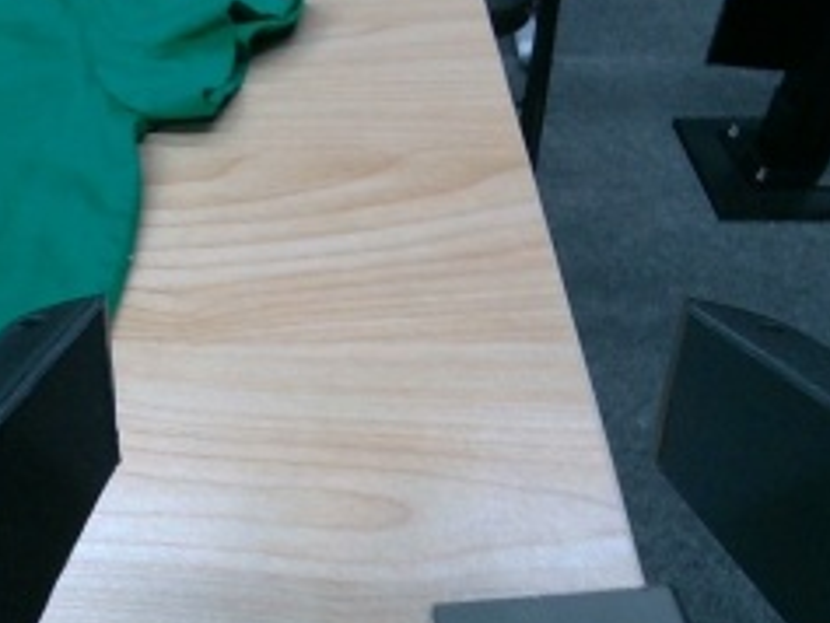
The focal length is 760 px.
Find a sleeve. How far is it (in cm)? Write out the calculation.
Location: (173, 29)
Edge pixels: (89, 38), (271, 38)
Size in the image = 271 - 89 = 182 px
Real size ≈ 7.5 cm
Depth = focal length · real size / size in the image = 760 · 7.5 / 182 = 31.3 cm
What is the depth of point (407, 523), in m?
0.15
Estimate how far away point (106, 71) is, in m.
0.29
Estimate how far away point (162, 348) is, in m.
0.19
